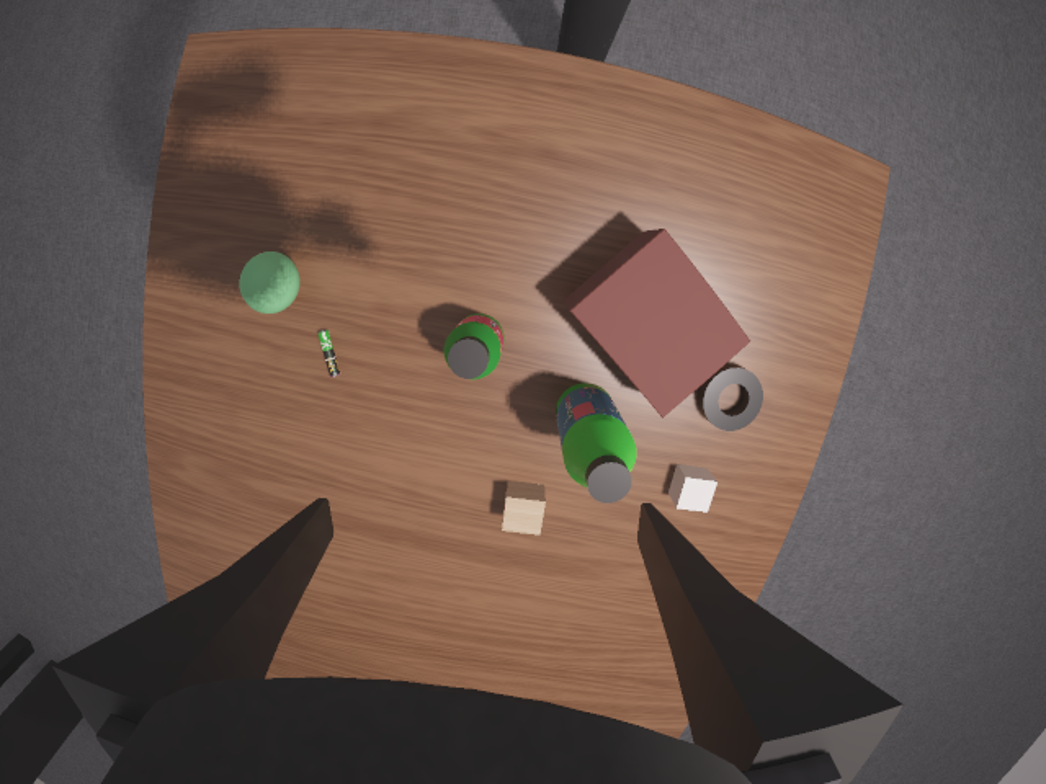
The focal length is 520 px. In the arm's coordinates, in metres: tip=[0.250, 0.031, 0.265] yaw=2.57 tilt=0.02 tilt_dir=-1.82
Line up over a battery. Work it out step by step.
Battery: at (329, 353)
Where the gripper would land: (514, 324)
Offset right in the picture ≈ -0.172 m
Offset up in the picture ≈ -0.024 m
Picture right, in the arm's axes = (cos(yaw), sin(yaw)) = (cos(2.57), sin(2.57)) = (-0.841, 0.541)
Picture up, in the arm's axes = (-sin(yaw), cos(yaw)) = (-0.541, -0.841)
Move = offset right × picture right + offset up × picture up = -0.172 × (-0.841, 0.541) + (-0.024) × (-0.541, -0.841) = (0.158, -0.073) m
New position = tip + move = (0.250, 0.031) + (0.158, -0.073) = (0.408, -0.042) m
Length of the move = √(0.158² + (-0.073)²) = 0.174 m
Lined up to begin with (within 0.02 m)? 0.174 ≥ 0.02, so no
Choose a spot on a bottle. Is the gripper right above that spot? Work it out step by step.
Bottle: at (474, 347)
Where the gripper would land: (514, 324)
Offset right in the picture ≈ -0.026 m
Offset up in the picture ≈ -0.004 m
Picture right, in the arm's axes = (cos(yaw), sin(yaw)) = (cos(2.57), sin(2.57)) = (-0.841, 0.541)
Picture up, in the arm's axes = (-sin(yaw), cos(yaw)) = (-0.541, -0.841)
Move = offset right × picture right + offset up × picture up = -0.026 × (-0.841, 0.541) + (-0.004) × (-0.541, -0.841) = (0.024, -0.011) m
New position = tip + move = (0.250, 0.031) + (0.024, -0.011) = (0.274, 0.020) m
Length of the move = √(0.024² + (-0.011)²) = 0.026 m
Lined up (within 0.02 m)? 0.026 ≥ 0.02, so no
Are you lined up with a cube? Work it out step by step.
Cube: at (523, 507)
Where the gripper would land: (514, 324)
Offset right in the picture ≈ 0.009 m
Offset up in the picture ≈ -0.164 m
Picture right, in the arm's axes = (cos(yaw), sin(yaw)) = (cos(2.57), sin(2.57)) = (-0.841, 0.541)
Picture up, in the arm's axes = (-sin(yaw), cos(yaw)) = (-0.541, -0.841)
Move = offset right × picture right + offset up × picture up = 0.009 × (-0.841, 0.541) + (-0.164) × (-0.541, -0.841) = (0.081, 0.143) m
New position = tip + move = (0.250, 0.031) + (0.081, 0.143) = (0.331, 0.174) m
Length of the move = √(0.081² + 0.143²) = 0.164 m
Lined up (within 0.02 m)? 0.164 ≥ 0.02, so no
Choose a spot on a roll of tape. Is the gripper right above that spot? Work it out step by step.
Roll of tape: at (742, 409)
Where the gripper would land: (514, 324)
Offset right in the picture ≈ 0.219 m
Offset up in the picture ≈ -0.076 m
Picture right, in the arm's axes = (cos(yaw), sin(yaw)) = (cos(2.57), sin(2.57)) = (-0.841, 0.541)
Picture up, in the arm's axes = (-sin(yaw), cos(yaw)) = (-0.541, -0.841)
Move = offset right × picture right + offset up × picture up = 0.219 × (-0.841, 0.541) + (-0.076) × (-0.541, -0.841) = (-0.143, 0.182) m
New position = tip + move = (0.250, 0.031) + (-0.143, 0.182) = (0.107, 0.213) m
Length of the move = √((-0.143)² + 0.182²) = 0.231 m
Lined up (within 0.02 m)? 0.231 ≥ 0.02, so no
